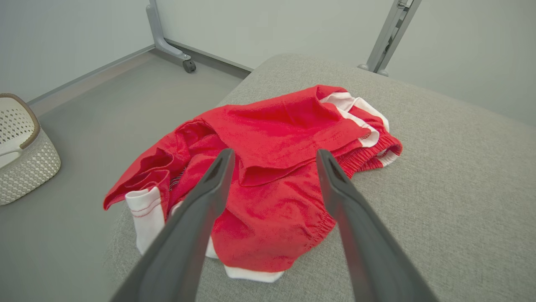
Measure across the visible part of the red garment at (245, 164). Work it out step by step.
Actual span ~ 17.3 cm
Edges: (195, 118), (325, 236)
Span in the image = sqrt((325 - 195)**2 + (236 - 118)**2) = 176 px
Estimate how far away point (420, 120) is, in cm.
28.8
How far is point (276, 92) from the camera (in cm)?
32.2
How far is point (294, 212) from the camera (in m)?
0.15
